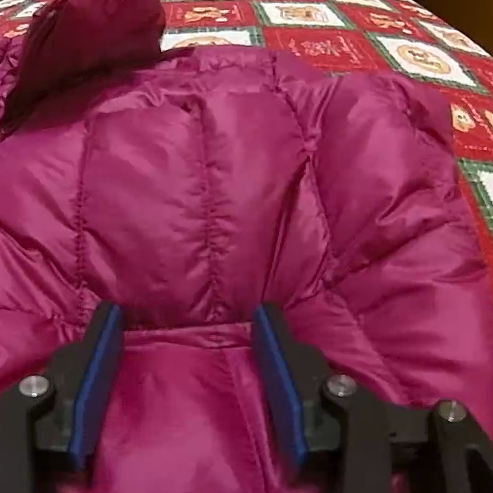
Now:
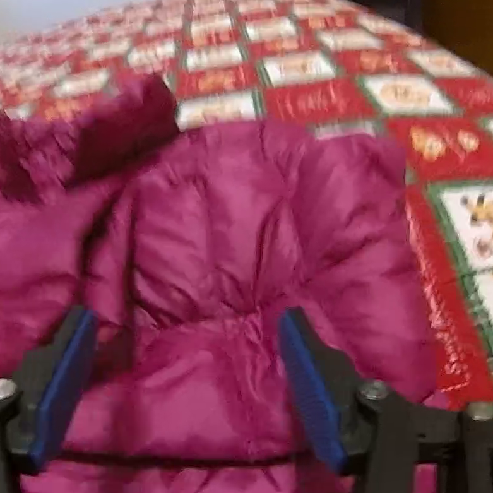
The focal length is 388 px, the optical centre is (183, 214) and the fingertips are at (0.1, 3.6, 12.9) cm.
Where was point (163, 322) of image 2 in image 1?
[127, 319]
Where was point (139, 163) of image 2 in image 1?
[110, 83]
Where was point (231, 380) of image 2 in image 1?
[235, 420]
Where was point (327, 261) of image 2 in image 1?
[366, 255]
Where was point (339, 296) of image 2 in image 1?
[385, 304]
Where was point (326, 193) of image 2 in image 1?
[361, 151]
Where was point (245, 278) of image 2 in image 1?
[252, 269]
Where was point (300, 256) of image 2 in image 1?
[327, 241]
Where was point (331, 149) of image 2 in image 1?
[365, 91]
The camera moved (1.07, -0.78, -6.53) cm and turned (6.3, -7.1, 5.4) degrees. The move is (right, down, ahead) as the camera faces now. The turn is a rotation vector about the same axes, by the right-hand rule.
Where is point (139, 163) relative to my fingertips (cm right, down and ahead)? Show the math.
Same point in image 1: (110, 83)
Lens distortion: too large to triangulate
Depth ≈ 25.4 cm
Right of the camera = (x - centre x) * depth / focal length = (139 - 183) * 25.4 / 388 = -2.9 cm
Down from the camera = (y - centre y) * depth / focal length = (163 - 214) * 25.4 / 388 = -3.3 cm
From the fingertips = (right, down, depth) - fingertips = (-2.9, -3.3, 25.4) - (0.1, 3.6, 12.9) = (-3.0, -6.9, 12.5) cm
Between the fingers? no
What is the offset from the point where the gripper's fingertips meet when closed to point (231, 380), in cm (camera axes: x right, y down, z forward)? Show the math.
Same point in image 1: (235, 420)
Lens distortion: significant, but it mostly cancels in the depth
Corrected for the turn = (235, 420) rotated by (-6.3, 7.1, -5.4) degrees = (314, 477)
Parallax in y = 477 - 380 = 97 px
Pixels from centre = 477 - 214 = 263 px
Depth = (focal length * move down - pixels from centre * move ahead) / parallax = (388 * (-0.78) - 263 * (-6.53)) / 97 = (-302.64 - (-1717.39)) / 97 = 1414.75 / 97 = 14.6 cm
Right of the camera ≈ 2.0 cm
Down from the camera ≈ 6.7 cm
From the fingertips = (right, down, depth) - fingertips = (2.0, 6.7, 14.6) - (0.1, 3.6, 12.9) = (1.9, 3.1, 1.7) cm
Between the fingers? no
